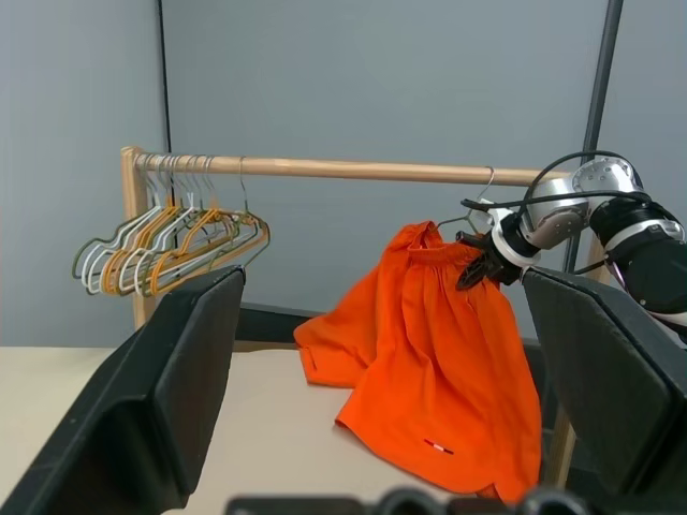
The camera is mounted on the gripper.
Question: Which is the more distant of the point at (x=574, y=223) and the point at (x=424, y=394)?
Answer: point at (x=424, y=394)

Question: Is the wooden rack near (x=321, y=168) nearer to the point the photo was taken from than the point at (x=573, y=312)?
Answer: nope

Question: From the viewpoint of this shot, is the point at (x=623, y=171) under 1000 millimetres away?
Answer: yep

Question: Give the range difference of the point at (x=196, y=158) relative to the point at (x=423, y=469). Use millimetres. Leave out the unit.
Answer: 185

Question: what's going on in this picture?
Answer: a robot hand is by an orange garment hanging off a wooden clothes rail, with a bunch of empty hangers at the other end and two dark gripper jaws in the foreground.

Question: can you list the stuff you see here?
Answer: an orange garment, a bunch of hangers, a wooden clothes rack, a robot arm with a black hand, black gripper jaws, a pale tabletop and grey wall panels.

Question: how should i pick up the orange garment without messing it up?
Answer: hold it gently by the gathered band near the top and support the loose fabric so it doesn't drag or snag.

